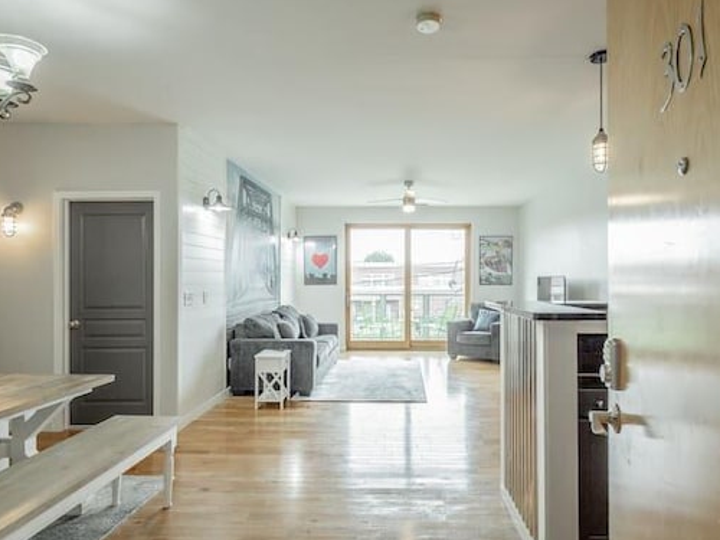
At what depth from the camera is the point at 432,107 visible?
388 cm

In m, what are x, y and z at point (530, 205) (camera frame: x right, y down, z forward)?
(2.92, -1.10, 8.20)

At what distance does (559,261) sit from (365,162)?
10.1 ft

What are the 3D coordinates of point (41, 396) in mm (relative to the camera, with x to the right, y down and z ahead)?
(-1634, 654, 2594)

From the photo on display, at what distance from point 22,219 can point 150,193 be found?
1131 millimetres

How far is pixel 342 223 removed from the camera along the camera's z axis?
30.4ft

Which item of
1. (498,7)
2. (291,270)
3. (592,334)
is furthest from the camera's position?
(291,270)

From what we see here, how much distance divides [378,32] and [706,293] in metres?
2.45

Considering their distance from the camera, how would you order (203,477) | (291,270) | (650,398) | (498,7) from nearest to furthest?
(650,398), (498,7), (203,477), (291,270)

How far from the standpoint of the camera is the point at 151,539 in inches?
98.1

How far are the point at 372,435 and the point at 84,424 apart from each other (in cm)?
258

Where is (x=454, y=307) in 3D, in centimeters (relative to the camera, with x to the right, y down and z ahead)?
(180, 72, 919)

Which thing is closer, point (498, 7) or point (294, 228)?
point (498, 7)

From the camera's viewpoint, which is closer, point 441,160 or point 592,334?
point 592,334

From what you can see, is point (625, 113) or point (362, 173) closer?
point (625, 113)

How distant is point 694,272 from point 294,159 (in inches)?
204

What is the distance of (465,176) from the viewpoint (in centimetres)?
642

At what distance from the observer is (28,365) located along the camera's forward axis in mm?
4405

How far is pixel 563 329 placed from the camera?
6.42 ft

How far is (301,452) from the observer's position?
12.0 ft

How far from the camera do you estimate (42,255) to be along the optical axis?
4.42 metres

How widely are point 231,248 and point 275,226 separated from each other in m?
1.97

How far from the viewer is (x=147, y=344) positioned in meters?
4.41
